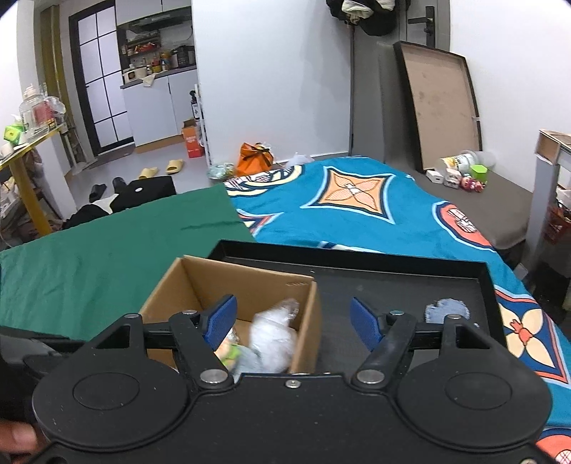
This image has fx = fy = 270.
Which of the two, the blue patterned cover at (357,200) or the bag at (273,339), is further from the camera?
blue patterned cover
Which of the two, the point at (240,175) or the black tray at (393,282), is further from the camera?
point at (240,175)
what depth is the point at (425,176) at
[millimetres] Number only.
655
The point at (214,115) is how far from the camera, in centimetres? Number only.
130.9
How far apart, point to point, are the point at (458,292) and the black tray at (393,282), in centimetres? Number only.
9.6
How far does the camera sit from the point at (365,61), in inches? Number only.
47.3
